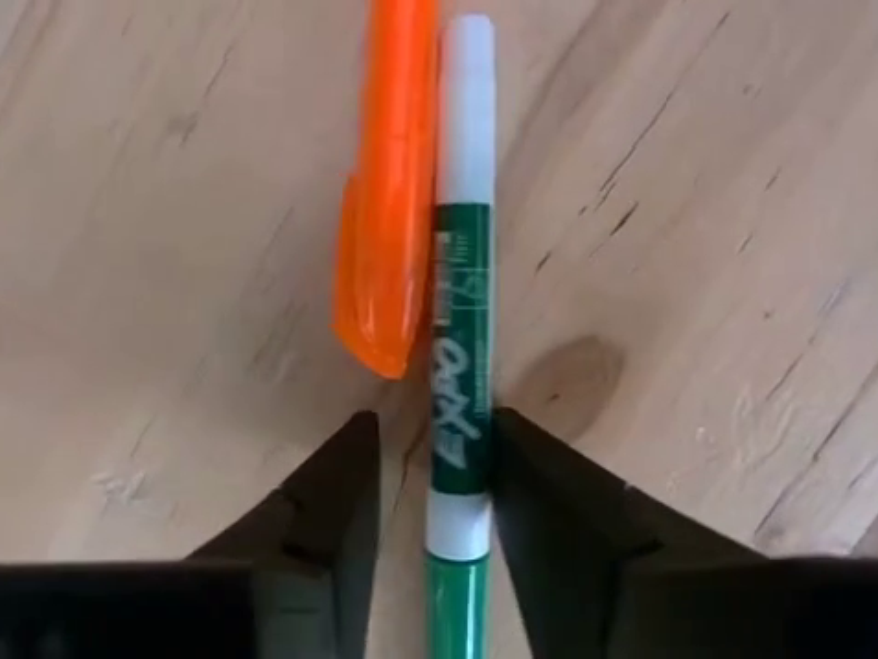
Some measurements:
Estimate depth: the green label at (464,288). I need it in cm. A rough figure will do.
I'd estimate 8 centimeters.
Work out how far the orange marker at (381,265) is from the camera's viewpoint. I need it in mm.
About 78 millimeters from the camera.
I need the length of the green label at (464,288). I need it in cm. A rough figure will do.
close to 4 centimeters
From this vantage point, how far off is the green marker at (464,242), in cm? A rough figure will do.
Somewhere near 8 centimeters.
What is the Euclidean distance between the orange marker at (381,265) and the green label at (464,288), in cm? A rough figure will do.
Straight line: 1 centimeter.
